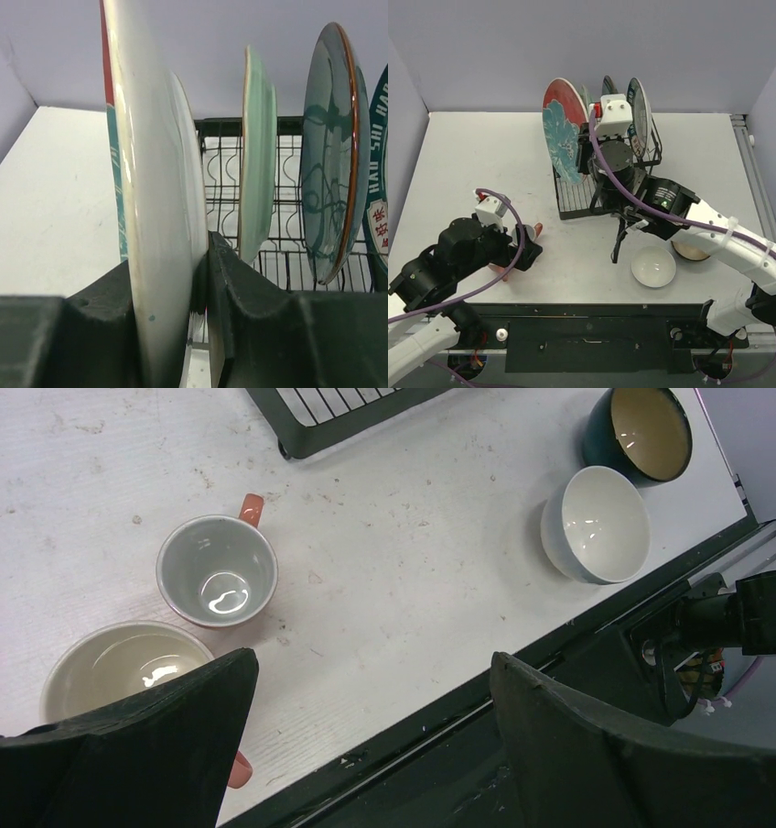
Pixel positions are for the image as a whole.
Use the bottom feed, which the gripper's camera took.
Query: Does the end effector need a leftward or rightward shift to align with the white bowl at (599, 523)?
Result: right
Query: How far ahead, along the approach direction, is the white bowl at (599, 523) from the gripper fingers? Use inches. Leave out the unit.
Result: 10.4
